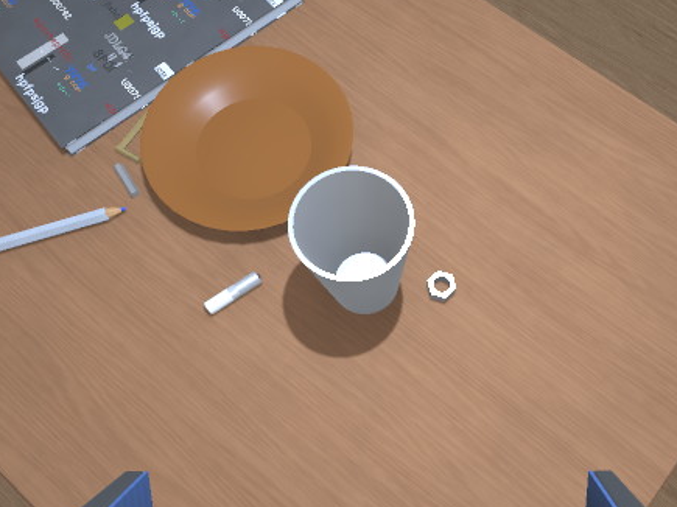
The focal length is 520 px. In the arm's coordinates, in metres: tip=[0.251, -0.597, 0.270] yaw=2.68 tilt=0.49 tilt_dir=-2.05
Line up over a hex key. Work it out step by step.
Hex key: at (128, 140)
Where the gripper would land: (395, 477)
Error right in the picture ≈ -0.220 m
Error up in the picture ≈ 0.268 m
Picture right, in the arm's axes = (cos(yaw), sin(yaw)) = (cos(2.68), sin(2.68)) = (-0.895, 0.445)
Picture up, in the arm's axes = (-sin(yaw), cos(yaw)) = (-0.445, -0.895)
Move = error right * picture right + error up * picture up = -0.220 * (-0.895, 0.445) + 0.268 * (-0.445, -0.895) = (0.078, -0.338) m
Goal = tip + move = (0.251, -0.597) + (0.078, -0.338) = (0.329, -0.935) m
Distance to move = sqrt(0.078^2 + (-0.338)^2) = 0.347 m
Lined up to begin with (within 0.02 m)? 0.347 >= 0.02, so no
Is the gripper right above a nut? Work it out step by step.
Nut: at (447, 280)
Where the gripper would land: (395, 477)
Error right in the picture ≈ 0.039 m
Error up in the picture ≈ 0.143 m
Picture right, in the arm's axes = (cos(yaw), sin(yaw)) = (cos(2.68), sin(2.68)) = (-0.895, 0.445)
Picture up, in the arm's axes = (-sin(yaw), cos(yaw)) = (-0.445, -0.895)
Move = error right * picture right + error up * picture up = 0.039 * (-0.895, 0.445) + 0.143 * (-0.445, -0.895) = (-0.099, -0.111) m
Goal = tip + move = (0.251, -0.597) + (-0.099, -0.111) = (0.152, -0.708) m
Distance to move = sqrt((-0.099)^2 + (-0.111)^2) = 0.149 m
Lined up (within 0.02 m)? 0.149 >= 0.02, so no
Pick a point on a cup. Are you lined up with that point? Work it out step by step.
Cup: at (354, 235)
Where the gripper would land: (395, 477)
Error right in the picture ≈ -0.030 m
Error up in the picture ≈ 0.170 m
Picture right, in the arm's axes = (cos(yaw), sin(yaw)) = (cos(2.68), sin(2.68)) = (-0.895, 0.445)
Picture up, in the arm's axes = (-sin(yaw), cos(yaw)) = (-0.445, -0.895)
Move = error right * picture right + error up * picture up = -0.030 * (-0.895, 0.445) + 0.170 * (-0.445, -0.895) = (-0.049, -0.166) m
Goal = tip + move = (0.251, -0.597) + (-0.049, -0.166) = (0.202, -0.763) m
Distance to move = sqrt((-0.049)^2 + (-0.166)^2) = 0.173 m
Lined up (within 0.02 m)? 0.173 >= 0.02, so no
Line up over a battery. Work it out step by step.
Battery: at (232, 293)
Where the gripper would land: (395, 477)
Error right in the picture ≈ -0.121 m
Error up in the picture ≈ 0.133 m
Picture right, in the arm's axes = (cos(yaw), sin(yaw)) = (cos(2.68), sin(2.68)) = (-0.895, 0.445)
Picture up, in the arm's axes = (-sin(yaw), cos(yaw)) = (-0.445, -0.895)
Move = error right * picture right + error up * picture up = -0.121 * (-0.895, 0.445) + 0.133 * (-0.445, -0.895) = (0.049, -0.173) m
Goal = tip + move = (0.251, -0.597) + (0.049, -0.173) = (0.300, -0.770) m
Distance to move = sqrt(0.049^2 + (-0.173)^2) = 0.180 m
Lined up to begin with (within 0.02 m)? 0.180 >= 0.02, so no
